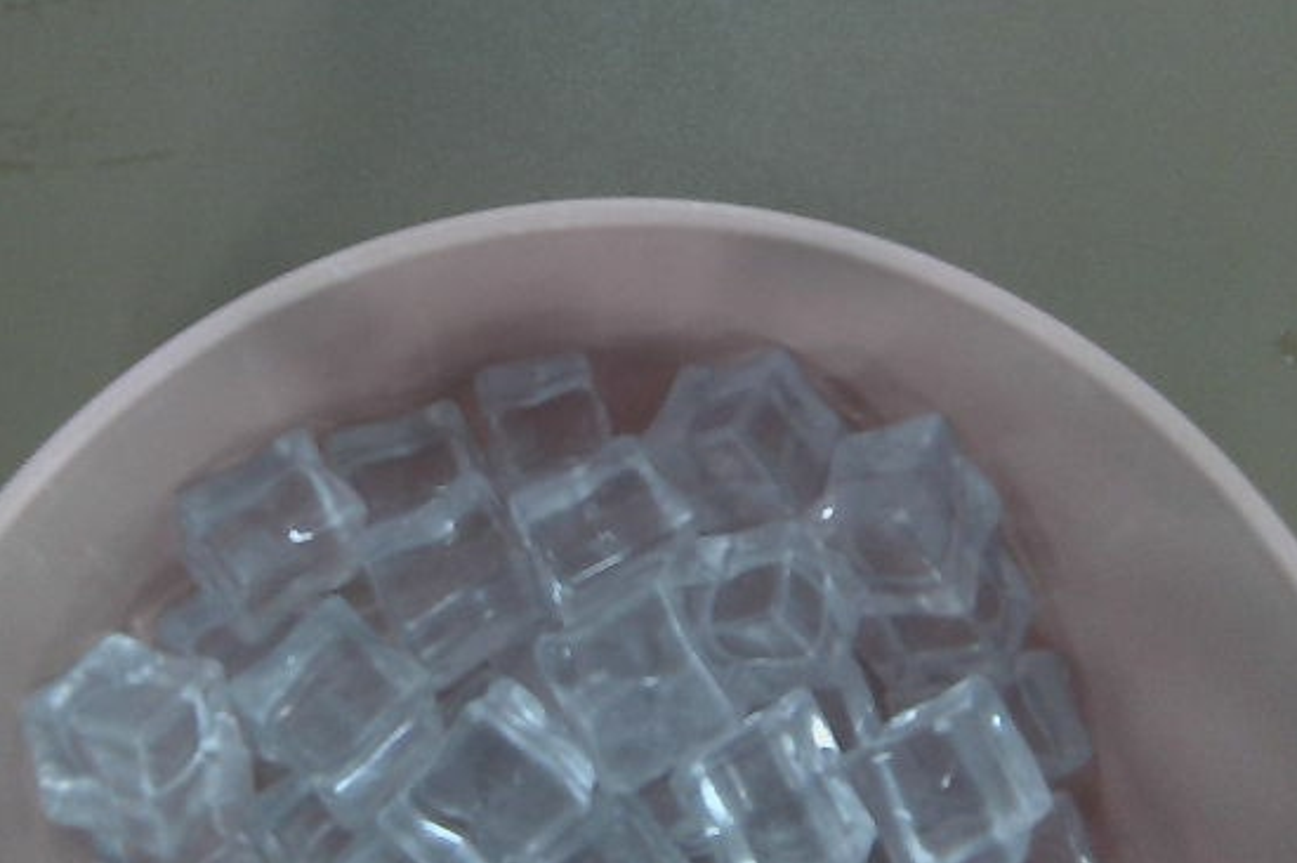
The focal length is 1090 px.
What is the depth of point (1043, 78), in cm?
24.5
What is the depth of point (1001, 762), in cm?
17.0
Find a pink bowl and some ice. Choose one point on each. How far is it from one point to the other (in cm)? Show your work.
Pink bowl: pixel (1180, 585), depth ≈ 15.2 cm
Ice: pixel (953, 791), depth ≈ 16.8 cm
Difference across the image ≈ 4.3 cm
Depth difference = 16.8 - 15.2 = 1.6 cm
Straight-line distance = √(difference across the image² + depth difference²) = √(4.3² + 1.6²) = 4.6 cm
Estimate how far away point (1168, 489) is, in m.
0.144
